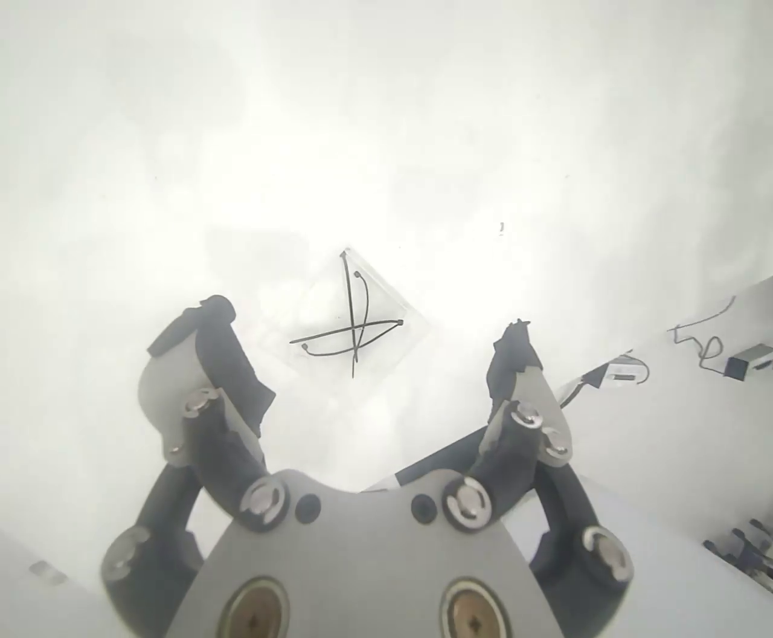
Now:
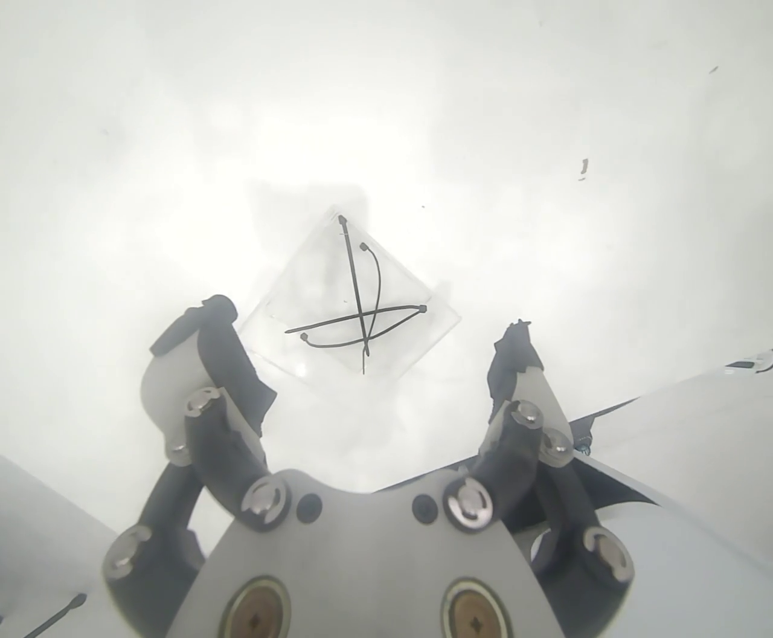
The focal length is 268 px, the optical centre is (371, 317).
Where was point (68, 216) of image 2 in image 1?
[100, 239]
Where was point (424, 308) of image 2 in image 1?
[401, 322]
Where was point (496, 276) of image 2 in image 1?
[454, 297]
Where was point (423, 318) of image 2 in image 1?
[400, 330]
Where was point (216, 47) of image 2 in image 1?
[256, 126]
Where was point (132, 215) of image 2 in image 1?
[163, 241]
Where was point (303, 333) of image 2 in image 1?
[303, 344]
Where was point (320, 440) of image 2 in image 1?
[310, 446]
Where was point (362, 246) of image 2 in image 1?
[356, 274]
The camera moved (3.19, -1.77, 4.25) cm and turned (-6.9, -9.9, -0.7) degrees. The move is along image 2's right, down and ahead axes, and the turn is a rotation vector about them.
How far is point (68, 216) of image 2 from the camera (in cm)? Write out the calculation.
Match in image 1: (100, 239)
Lens distortion: small
Corrected for the turn = (100, 239) rotated by (6.9, 9.9, 0.7) degrees = (173, 214)
Parallax in x = 173 - 68 = 105 px
Pixels from centre = 173 - 371 = -198 px
Depth = (focal length * move right - pixels from centre * move ahead) / parallax = (268 * 3.19 - (-198) * 4.25) / 105 = (854.92 - (-841.5)) / 105 = 1696.42 / 105 = 16.2 cm
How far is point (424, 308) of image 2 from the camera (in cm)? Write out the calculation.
Match in image 1: (401, 322)
Lens distortion: small
Corrected for the turn = (401, 322) rotated by (6.9, 9.9, 0.7) degrees = (450, 290)
Parallax in x = 450 - 424 = 26 px
Pixels from centre = 450 - 371 = 79 px
Depth = (focal length * move right - pixels from centre * move ahead) / parallax = (268 * 3.19 - 79 * 4.25) / 26 = (854.92 - 335.75) / 26 = 519.17 / 26 = 20.0 cm
